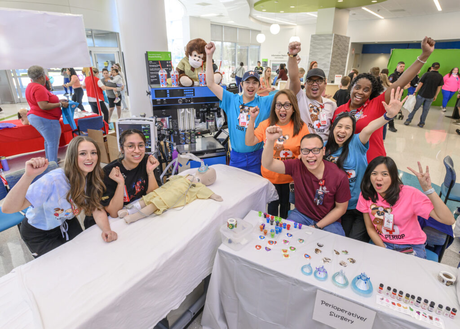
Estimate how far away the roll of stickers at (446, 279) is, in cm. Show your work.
Endpoints: (438, 274), (454, 282)
Real size ~ 9.3 cm
Apparent size = sqrt((454 - 438)**2 + (282 - 274)**2) = 18 px
Focal length ~ 250 px
Distance from the camera = focal length * real size / apparent size = 250 * 9.3 / 18 = 129.2 cm
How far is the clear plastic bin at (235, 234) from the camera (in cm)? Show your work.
Endpoints: (220, 230), (253, 230)
Real size ~ 20.8 cm
Apparent size = 253 - 220 = 33 px
Distance from the camera = focal length * real size / apparent size = 250 * 20.8 / 33 = 157.6 cm
